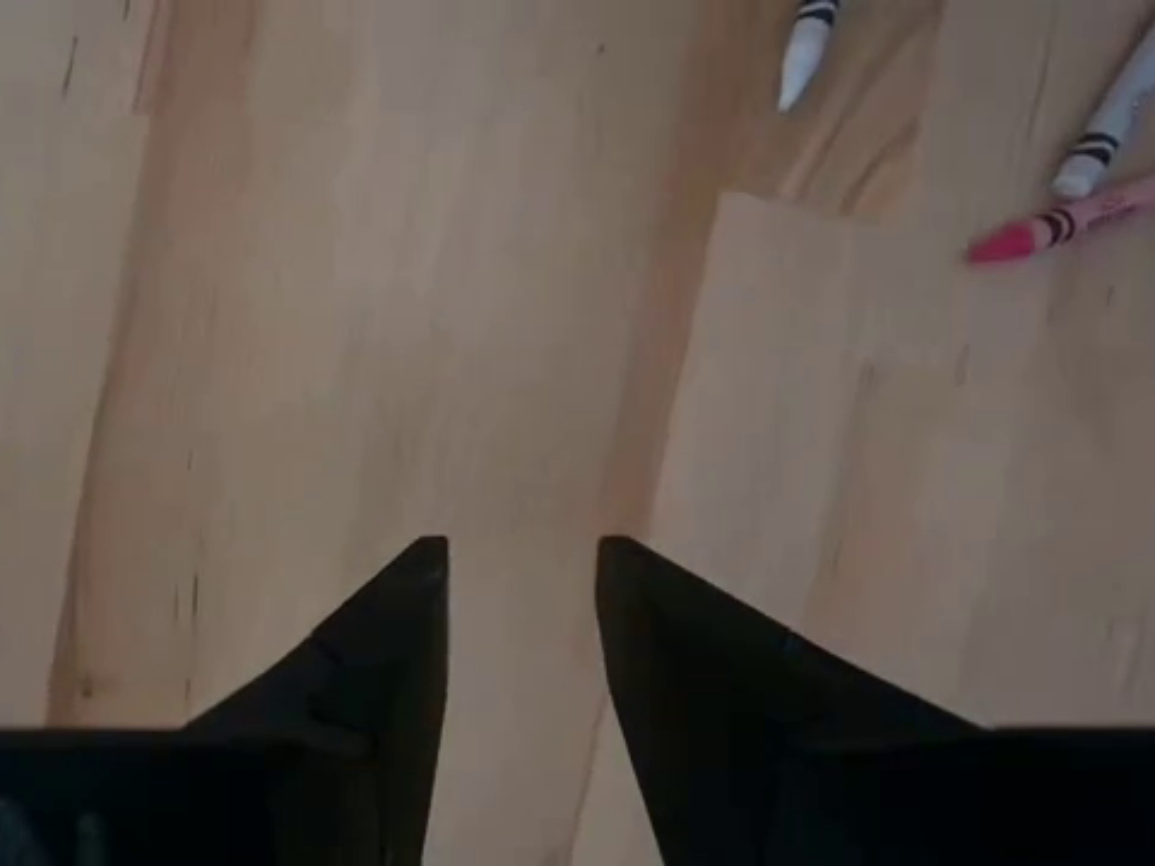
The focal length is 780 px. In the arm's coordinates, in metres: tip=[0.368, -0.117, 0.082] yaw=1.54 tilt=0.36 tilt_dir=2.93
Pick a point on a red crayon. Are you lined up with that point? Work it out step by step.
Red crayon: at (1043, 232)
Spot straight below the gripper: (481, 518)
Error right in the picture ≈ 0.139 m
Error up in the picture ≈ 0.071 m
Picture right, in the arm's axes = (cos(yaw), sin(yaw)) = (cos(1.54), sin(1.54)) = (0.031, 1.000)
Picture up, in the arm's axes = (-sin(yaw), cos(yaw)) = (-1.000, 0.031)
Move = error right × picture right + error up × picture up = 0.139 × (0.031, 1.000) + 0.071 × (-1.000, 0.031) = (-0.067, 0.141) m
New position = tip + move = (0.368, -0.117) + (-0.067, 0.141) = (0.301, 0.024) m
Length of the move = √((-0.067)² + 0.141²) = 0.156 m
Lined up (within 0.02 m)? 0.156 ≥ 0.02, so no
